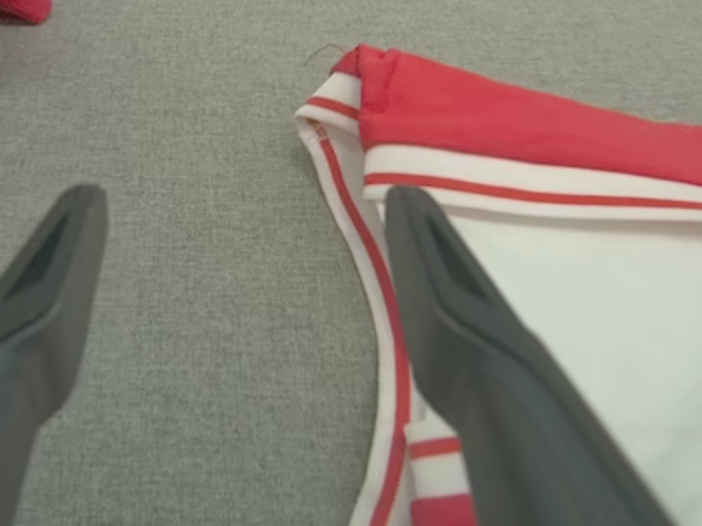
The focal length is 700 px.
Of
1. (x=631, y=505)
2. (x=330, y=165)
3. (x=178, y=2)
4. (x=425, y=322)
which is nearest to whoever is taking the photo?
(x=631, y=505)

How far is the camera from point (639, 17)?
1.101ft

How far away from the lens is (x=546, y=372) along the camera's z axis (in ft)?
0.26

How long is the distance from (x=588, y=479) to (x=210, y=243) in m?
0.15

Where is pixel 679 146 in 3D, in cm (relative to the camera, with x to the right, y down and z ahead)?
(10.1, -3.7, 23.4)

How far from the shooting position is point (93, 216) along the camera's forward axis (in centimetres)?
9.1

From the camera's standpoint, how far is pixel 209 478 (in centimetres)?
17.3

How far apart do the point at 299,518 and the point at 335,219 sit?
0.295 feet

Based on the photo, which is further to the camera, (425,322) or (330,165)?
(330,165)

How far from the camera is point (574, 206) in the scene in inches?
7.97

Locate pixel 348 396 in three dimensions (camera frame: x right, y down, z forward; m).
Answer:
(-0.002, 0.035, 0.192)

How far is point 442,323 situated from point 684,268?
0.13 metres

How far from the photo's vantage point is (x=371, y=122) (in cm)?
20.6

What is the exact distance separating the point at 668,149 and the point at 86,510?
0.20 m

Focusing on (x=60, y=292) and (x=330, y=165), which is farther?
(x=330, y=165)

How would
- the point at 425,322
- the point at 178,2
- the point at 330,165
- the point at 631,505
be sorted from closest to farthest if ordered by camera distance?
the point at 631,505 < the point at 425,322 < the point at 330,165 < the point at 178,2

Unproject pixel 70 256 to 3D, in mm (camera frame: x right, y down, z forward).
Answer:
(-35, 0, 84)

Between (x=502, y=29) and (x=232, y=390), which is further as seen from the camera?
(x=502, y=29)

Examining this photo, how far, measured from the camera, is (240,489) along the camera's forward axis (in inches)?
6.85

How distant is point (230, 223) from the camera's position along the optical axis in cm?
21.6

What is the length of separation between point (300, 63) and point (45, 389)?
21.7 centimetres

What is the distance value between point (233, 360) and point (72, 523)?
5.6 cm

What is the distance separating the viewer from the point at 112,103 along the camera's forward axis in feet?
0.79
